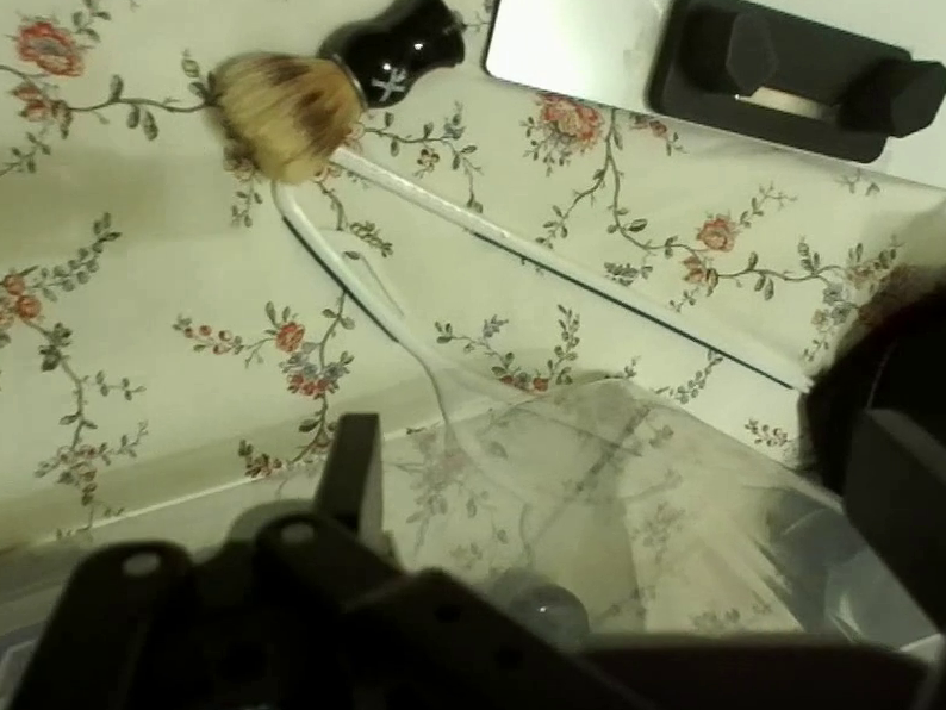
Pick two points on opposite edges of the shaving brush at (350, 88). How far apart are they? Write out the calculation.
Actual span ≈ 11.0 cm
Edge pixels: (233, 134), (464, 45)
Span in pixels = √((464 − 233)² + (134 − 45)²) = 248 px
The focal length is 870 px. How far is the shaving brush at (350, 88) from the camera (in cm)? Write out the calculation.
Distance from the camera = focal length × actual span / span in pixels = 870 × 11.0 / 248 = 38.6 cm
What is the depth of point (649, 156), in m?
0.45
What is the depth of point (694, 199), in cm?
46.9
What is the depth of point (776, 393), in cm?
52.4
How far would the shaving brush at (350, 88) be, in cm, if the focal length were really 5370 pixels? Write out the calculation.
Distance from the camera = focal length × actual span / span in pixels = 5370 × 11.0 / 248 = 238.2 cm
